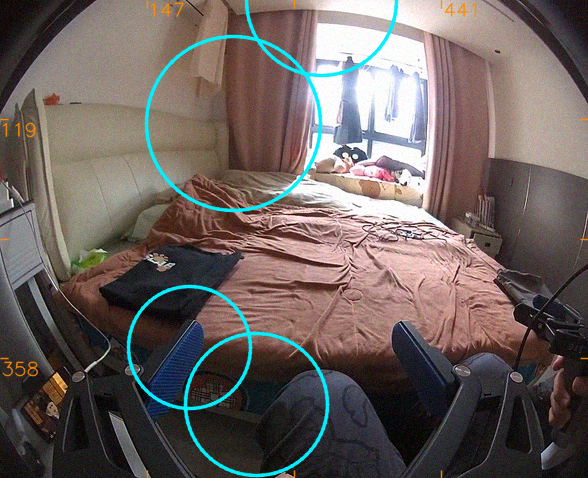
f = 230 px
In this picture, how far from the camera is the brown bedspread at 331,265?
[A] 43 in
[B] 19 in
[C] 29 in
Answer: [C]
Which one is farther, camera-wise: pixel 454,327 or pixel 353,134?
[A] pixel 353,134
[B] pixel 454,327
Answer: [A]
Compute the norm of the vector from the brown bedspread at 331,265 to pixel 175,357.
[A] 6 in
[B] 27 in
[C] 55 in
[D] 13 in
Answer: [B]
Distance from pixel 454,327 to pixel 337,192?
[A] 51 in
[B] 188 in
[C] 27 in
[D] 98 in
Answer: [A]
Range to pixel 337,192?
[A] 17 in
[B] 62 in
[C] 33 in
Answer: [B]
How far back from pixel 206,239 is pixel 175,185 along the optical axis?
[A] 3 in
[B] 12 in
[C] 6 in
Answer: [B]
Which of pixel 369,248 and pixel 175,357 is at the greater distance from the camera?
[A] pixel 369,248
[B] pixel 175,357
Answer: [A]
